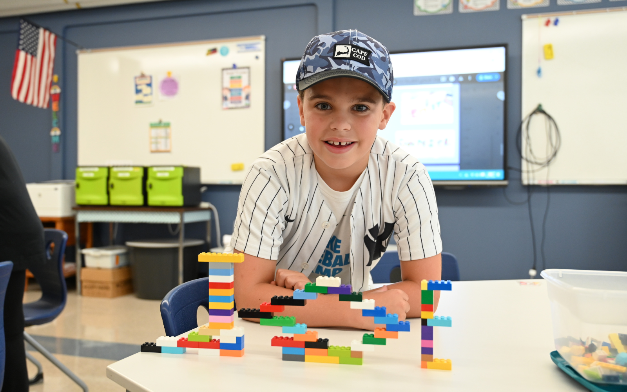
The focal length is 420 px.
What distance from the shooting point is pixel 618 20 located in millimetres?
3189

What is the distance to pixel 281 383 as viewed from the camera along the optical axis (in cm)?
60

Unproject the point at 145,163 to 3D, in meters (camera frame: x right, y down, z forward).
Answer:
(-1.68, -0.33, 4.18)

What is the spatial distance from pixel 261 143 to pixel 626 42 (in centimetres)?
302

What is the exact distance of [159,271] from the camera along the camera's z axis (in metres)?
3.55

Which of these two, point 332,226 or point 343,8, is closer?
point 332,226

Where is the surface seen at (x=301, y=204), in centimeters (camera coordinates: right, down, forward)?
(-3, 2, 109)

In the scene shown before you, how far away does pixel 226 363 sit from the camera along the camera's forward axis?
679 millimetres

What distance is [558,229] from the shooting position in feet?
11.0

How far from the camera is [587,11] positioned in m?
3.23

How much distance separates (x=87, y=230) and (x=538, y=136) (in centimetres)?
426

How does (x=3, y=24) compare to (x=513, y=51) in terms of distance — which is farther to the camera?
(x=3, y=24)

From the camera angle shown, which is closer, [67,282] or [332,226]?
[332,226]

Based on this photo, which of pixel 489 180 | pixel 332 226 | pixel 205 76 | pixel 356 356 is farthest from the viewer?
pixel 205 76

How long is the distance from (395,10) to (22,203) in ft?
10.6

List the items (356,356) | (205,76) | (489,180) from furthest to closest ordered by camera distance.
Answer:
(205,76)
(489,180)
(356,356)

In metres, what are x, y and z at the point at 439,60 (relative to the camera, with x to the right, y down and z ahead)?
(1.03, -1.10, 3.40)

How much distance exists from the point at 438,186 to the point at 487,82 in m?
0.91

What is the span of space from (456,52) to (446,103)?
409 millimetres

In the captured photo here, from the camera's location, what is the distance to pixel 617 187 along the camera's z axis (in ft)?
10.7

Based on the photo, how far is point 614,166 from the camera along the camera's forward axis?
321cm

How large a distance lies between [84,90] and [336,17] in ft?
8.86

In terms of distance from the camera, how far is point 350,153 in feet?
3.16
